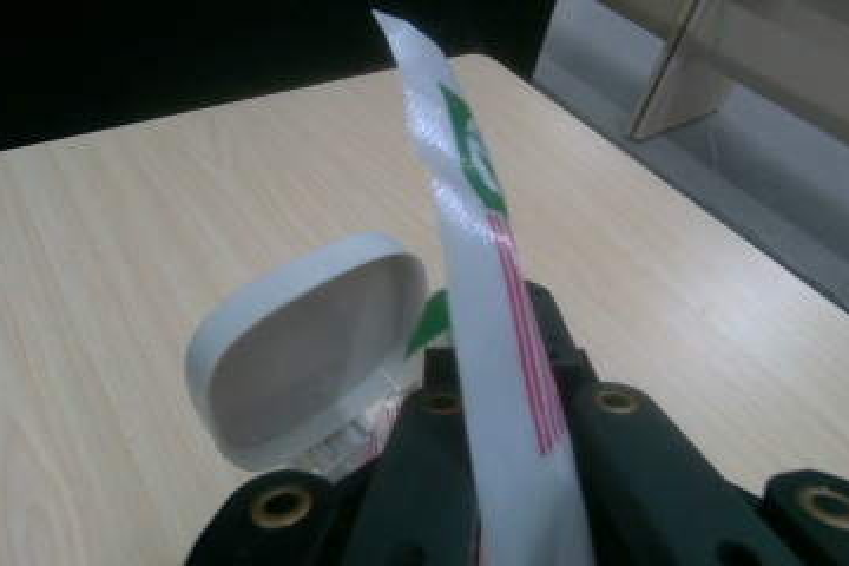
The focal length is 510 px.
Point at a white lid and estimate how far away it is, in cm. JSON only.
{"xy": [295, 350], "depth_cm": 14.0}
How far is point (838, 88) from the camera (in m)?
1.385
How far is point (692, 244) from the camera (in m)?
0.450
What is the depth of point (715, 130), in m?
2.073
